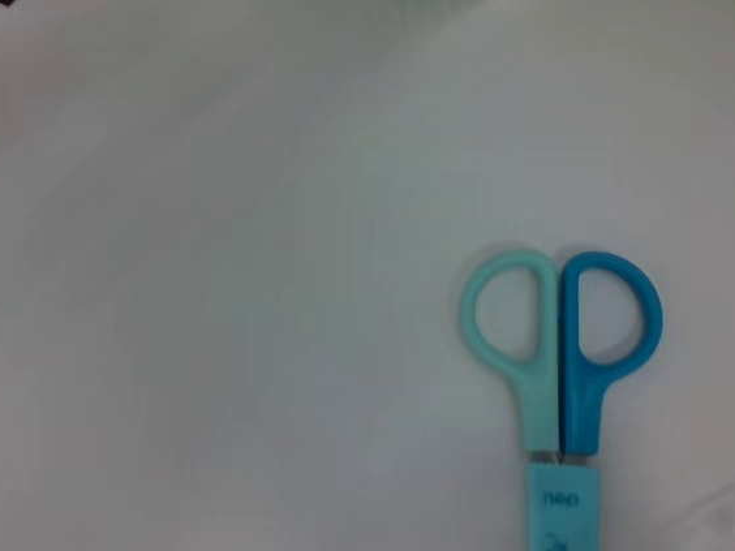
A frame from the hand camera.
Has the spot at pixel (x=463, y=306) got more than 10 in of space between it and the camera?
No.

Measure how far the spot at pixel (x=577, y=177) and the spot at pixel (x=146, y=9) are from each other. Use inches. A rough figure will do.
Approximately 6 in.

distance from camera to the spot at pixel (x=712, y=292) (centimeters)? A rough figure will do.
Approximately 21 cm.

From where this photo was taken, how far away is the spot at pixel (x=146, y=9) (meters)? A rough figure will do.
Approximately 0.25 m.

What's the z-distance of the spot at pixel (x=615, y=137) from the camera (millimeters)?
Approximately 226 mm.

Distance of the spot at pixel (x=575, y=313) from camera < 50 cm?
Yes.

